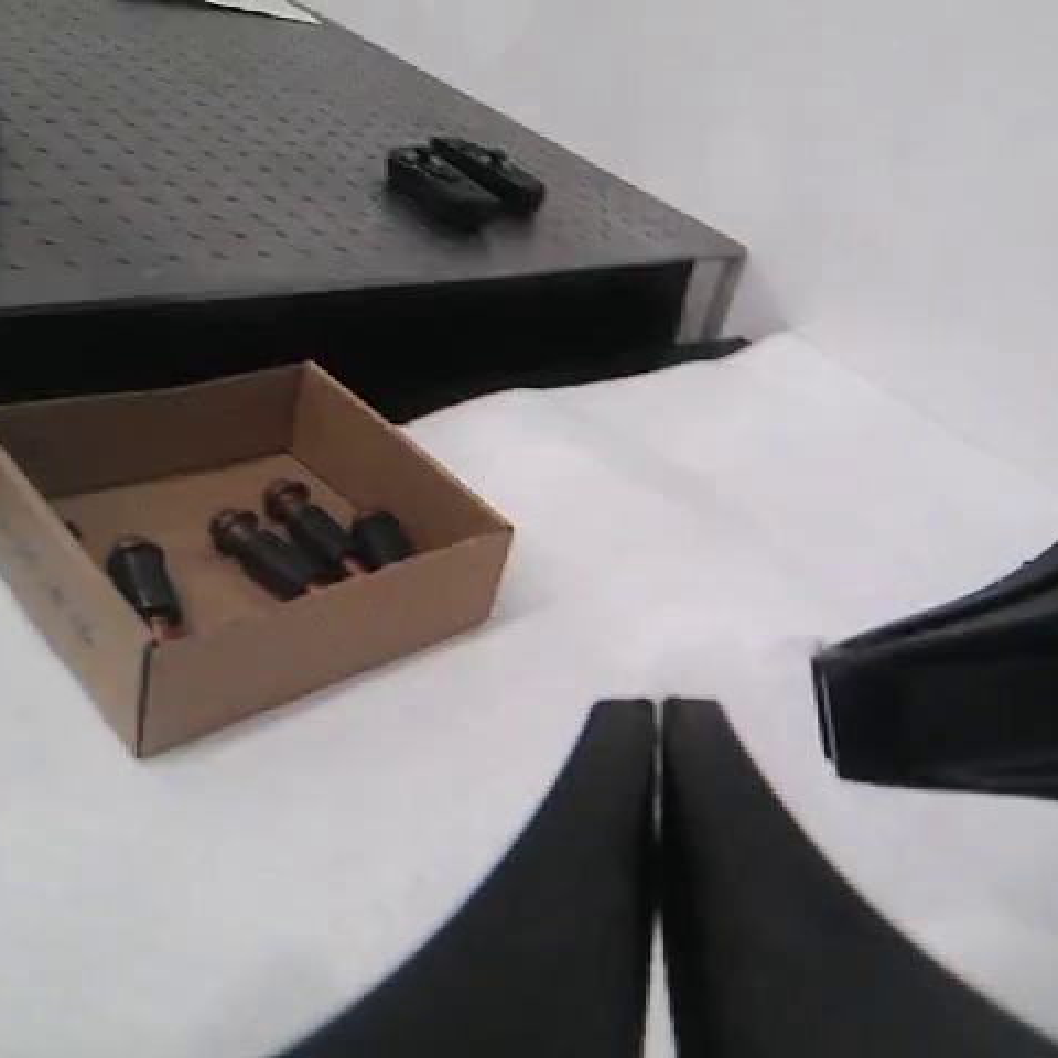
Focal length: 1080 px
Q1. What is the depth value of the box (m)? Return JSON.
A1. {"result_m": 0.383}

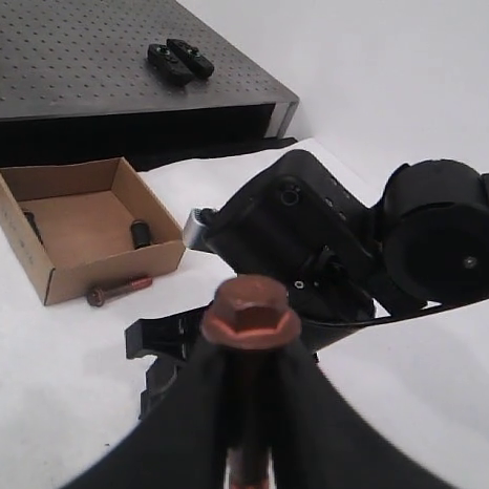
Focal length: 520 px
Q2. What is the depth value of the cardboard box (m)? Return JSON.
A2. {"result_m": 0.499}

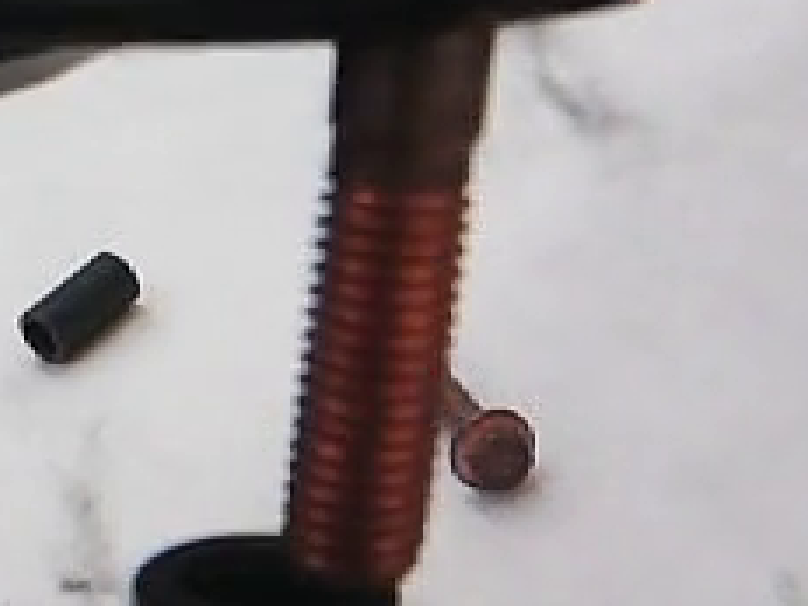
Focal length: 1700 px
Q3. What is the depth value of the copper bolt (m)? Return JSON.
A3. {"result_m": 0.106}

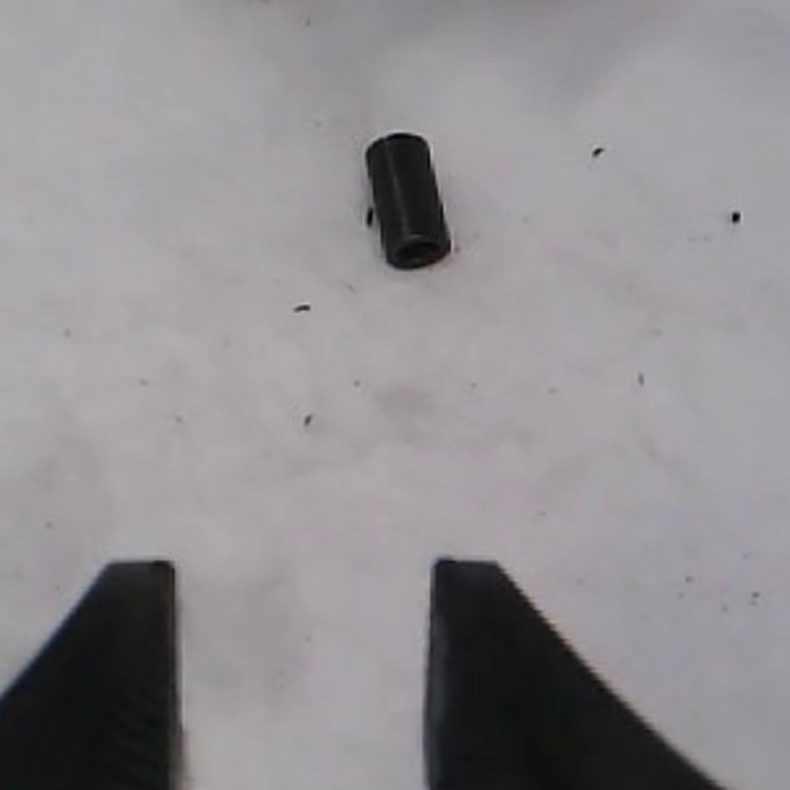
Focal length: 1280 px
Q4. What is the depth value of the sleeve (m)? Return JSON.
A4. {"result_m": 0.339}

